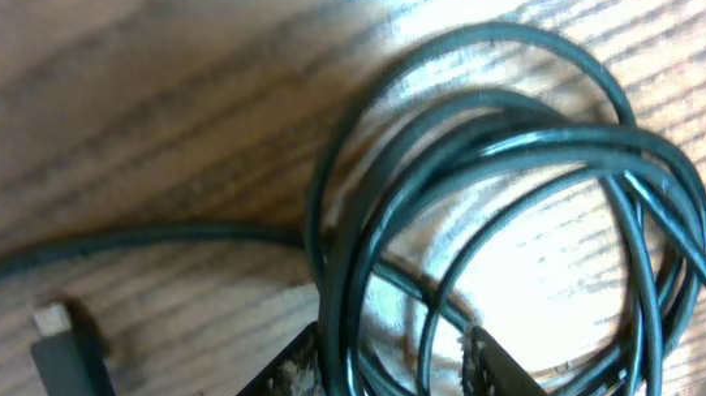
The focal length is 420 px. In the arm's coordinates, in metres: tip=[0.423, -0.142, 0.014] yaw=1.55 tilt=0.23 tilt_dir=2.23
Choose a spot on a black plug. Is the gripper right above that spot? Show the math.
Black plug: at (64, 360)
Spot straight below the gripper: (385, 300)
Gap right in the picture ≈ -0.076 m
Gap up in the picture ≈ -0.005 m
Picture right, in the arm's axes = (cos(yaw), sin(yaw)) = (cos(1.55), sin(1.55)) = (0.021, 1.000)
Picture up, in the arm's axes = (-sin(yaw), cos(yaw)) = (-1.000, 0.021)
Move = gap right · picture right + gap up · picture up = -0.076 · (0.021, 1.000) + (-0.005) · (-1.000, 0.021) = (0.003, -0.076) m
Target = tip + move = (0.423, -0.142) + (0.003, -0.076) = (0.426, -0.218) m
Length of the move = √(0.003² + (-0.076)²) = 0.076 m
Lined up (within 0.02 m)? 0.076 ≥ 0.02, so no
